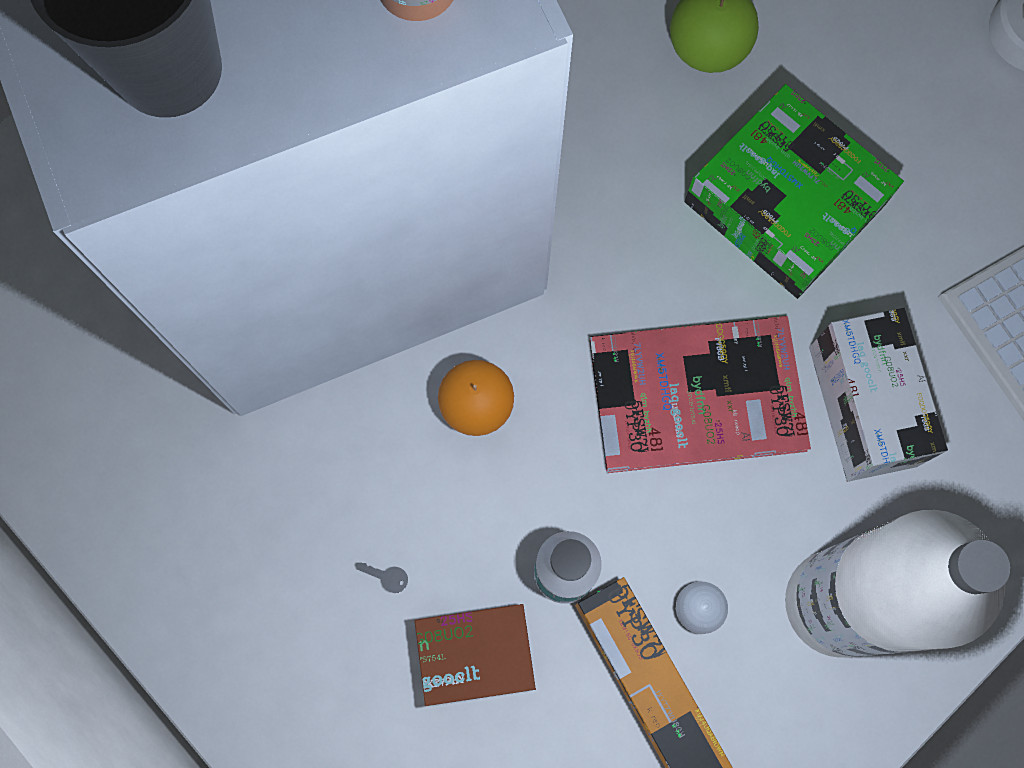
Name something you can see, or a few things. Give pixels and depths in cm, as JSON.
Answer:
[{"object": "book", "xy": [698, 394], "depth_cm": 101.8}]

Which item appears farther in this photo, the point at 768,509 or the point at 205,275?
the point at 768,509

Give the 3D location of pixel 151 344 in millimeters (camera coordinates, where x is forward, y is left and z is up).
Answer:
(1040, 314, 34)

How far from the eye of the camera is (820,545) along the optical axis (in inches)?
39.36

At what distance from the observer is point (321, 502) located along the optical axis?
1007mm

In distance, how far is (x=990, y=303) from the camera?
1.035 metres

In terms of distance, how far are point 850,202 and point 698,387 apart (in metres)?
0.204

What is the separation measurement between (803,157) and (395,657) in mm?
545

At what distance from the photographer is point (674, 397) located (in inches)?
40.06

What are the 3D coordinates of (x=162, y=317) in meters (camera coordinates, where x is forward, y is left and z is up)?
(0.763, 0.223, 0.043)

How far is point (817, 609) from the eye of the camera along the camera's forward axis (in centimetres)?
89.1

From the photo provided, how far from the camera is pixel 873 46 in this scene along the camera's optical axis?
1115 millimetres

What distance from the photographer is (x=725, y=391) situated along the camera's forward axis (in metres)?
1.019

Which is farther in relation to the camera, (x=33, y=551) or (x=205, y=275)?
(x=33, y=551)

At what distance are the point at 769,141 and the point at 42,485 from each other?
68.6 cm

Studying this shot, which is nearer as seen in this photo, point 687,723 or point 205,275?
point 205,275

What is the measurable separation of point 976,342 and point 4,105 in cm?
143.5

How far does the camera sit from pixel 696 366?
40.33 inches
